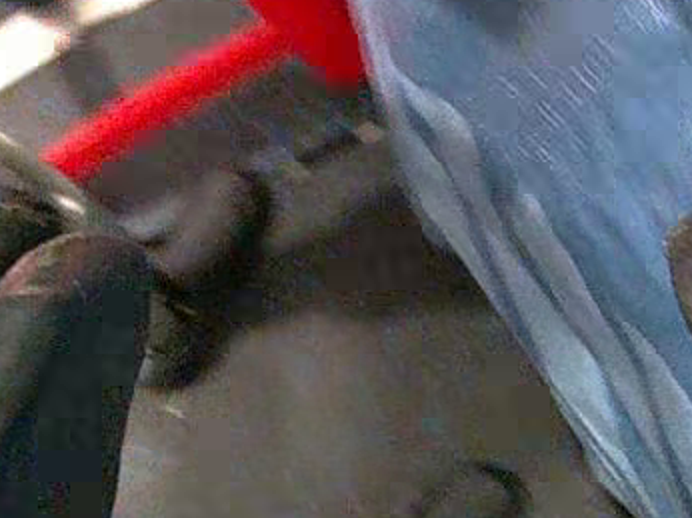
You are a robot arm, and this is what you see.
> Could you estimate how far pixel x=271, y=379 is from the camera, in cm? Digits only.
66.4
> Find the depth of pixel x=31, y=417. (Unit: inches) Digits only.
2.6
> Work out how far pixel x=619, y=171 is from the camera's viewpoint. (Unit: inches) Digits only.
7.3
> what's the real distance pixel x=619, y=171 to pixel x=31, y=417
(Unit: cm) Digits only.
15.3
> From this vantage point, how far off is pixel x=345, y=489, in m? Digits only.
0.638
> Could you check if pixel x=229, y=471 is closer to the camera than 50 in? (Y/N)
Y
